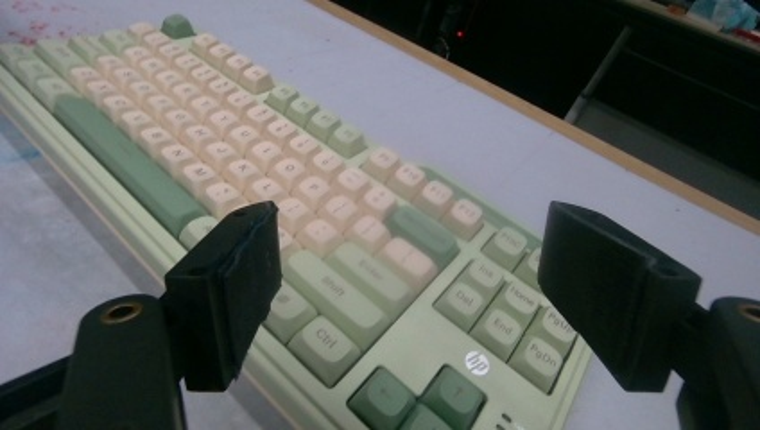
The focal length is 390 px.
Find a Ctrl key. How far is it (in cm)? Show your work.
Location: (319, 344)
Edge pixels: (303, 328), (345, 370)
Size in the image = sqrt((345 - 303)**2 + (370 - 328)**2) = 59 px
Real size ~ 2.2 cm
Depth = focal length * real size / size in the image = 390 * 2.2 / 59 = 14.5 cm
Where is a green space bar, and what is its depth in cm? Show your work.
Location: (172, 206)
Edge pixels: (112, 175), (139, 148)
Size in the image = sqrt((139 - 112)**2 + (175 - 148)**2) = 38 px
Real size ~ 1.8 cm
Depth = focal length * real size / size in the image = 390 * 1.8 / 38 = 18.5 cm
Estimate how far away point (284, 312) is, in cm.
14.9
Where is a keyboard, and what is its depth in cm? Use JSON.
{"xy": [414, 337], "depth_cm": 16.0}
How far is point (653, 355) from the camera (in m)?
0.07
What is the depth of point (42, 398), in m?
0.06
